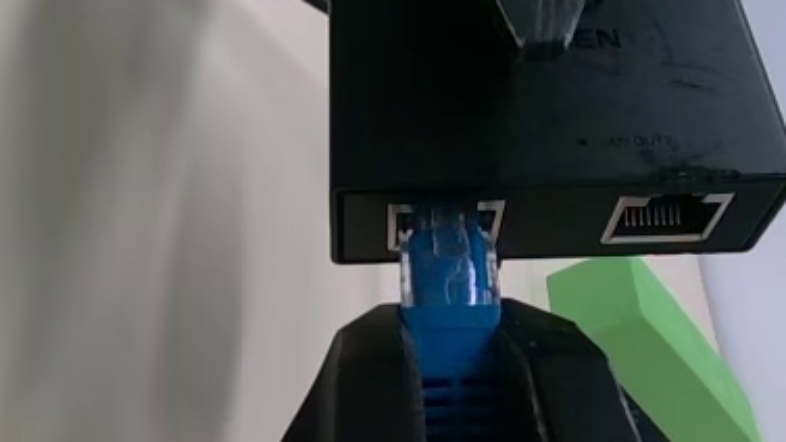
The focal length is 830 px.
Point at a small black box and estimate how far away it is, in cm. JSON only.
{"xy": [641, 140], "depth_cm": 10.3}
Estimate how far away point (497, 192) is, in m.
0.10
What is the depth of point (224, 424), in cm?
20.3
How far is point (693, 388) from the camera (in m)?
0.48
